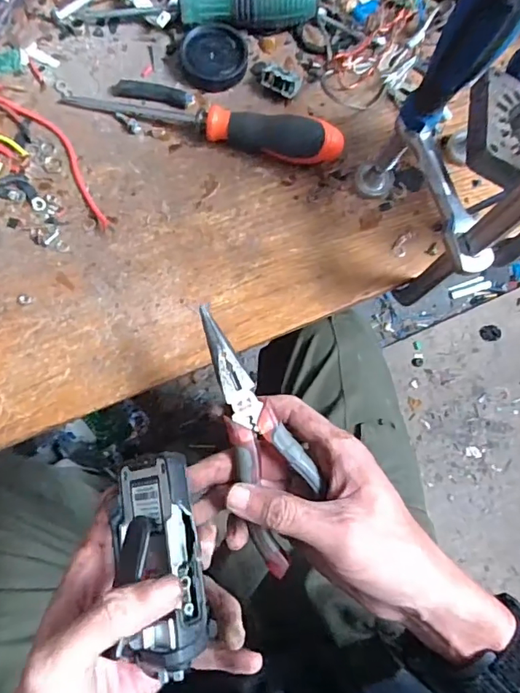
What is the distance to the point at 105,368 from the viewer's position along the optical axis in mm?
346

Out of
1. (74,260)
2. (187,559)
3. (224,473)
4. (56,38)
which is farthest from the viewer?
(56,38)

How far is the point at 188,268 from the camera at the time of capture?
1.193 feet

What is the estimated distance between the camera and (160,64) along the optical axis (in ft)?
1.306

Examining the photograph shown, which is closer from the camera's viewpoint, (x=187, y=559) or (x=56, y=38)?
(x=187, y=559)

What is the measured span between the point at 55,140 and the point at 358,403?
0.363 metres

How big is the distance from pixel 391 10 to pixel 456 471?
872 millimetres

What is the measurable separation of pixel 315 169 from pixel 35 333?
0.241 m

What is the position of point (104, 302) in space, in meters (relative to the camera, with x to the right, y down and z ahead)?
(-0.113, -0.032, 0.355)

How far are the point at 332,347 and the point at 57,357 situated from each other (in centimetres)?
28.8

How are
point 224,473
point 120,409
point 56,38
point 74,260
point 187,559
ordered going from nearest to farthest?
point 187,559
point 224,473
point 74,260
point 56,38
point 120,409

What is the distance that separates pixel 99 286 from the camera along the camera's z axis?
0.357m

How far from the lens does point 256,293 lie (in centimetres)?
36.1

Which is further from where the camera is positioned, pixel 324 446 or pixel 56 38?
pixel 56 38

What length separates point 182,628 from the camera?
0.231 meters

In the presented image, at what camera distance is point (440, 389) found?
41.84 inches

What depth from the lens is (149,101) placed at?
38.8cm

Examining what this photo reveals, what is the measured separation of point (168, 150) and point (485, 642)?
0.390m

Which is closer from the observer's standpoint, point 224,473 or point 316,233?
point 224,473

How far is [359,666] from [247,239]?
1.197 feet

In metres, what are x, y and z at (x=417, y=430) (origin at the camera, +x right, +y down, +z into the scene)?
(0.334, 0.179, 1.045)

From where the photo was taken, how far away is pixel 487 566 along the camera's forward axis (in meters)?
0.959

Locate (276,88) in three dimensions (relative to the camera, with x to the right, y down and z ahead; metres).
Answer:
(0.013, -0.204, 0.388)
